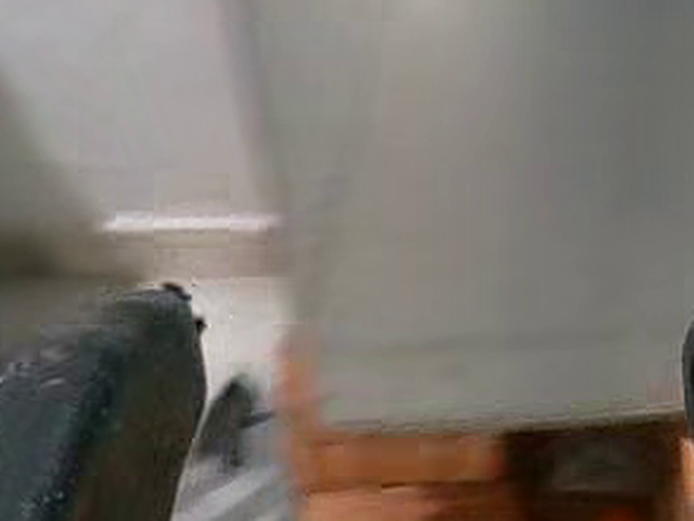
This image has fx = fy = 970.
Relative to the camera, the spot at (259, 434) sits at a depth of 106.8 centimetres.
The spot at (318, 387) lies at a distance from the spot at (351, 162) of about 22.8 centimetres.
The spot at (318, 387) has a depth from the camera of 82.1 centimetres.
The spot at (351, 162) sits 68.1 centimetres from the camera.
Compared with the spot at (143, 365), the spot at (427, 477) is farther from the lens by 82.4 centimetres.
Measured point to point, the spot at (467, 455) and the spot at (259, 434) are 27.9 centimetres apart.
